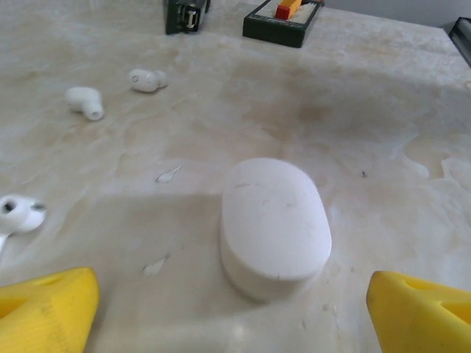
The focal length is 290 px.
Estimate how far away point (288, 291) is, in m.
0.102
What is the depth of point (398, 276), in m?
0.081
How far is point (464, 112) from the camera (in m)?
0.234
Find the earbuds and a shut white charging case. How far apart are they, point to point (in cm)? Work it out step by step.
Earbuds: at (18, 213), depth ~ 10.9 cm
Shut white charging case: at (274, 217), depth ~ 10.5 cm
Offset in the image plane ~ 9.6 cm
Depth offset = 10.9 - 10.5 = 0.4 cm
Straight-line distance = sqrt(offset in the image plane**2 + depth offset**2) = sqrt(9.6**2 + 0.4**2) = 9.6 cm
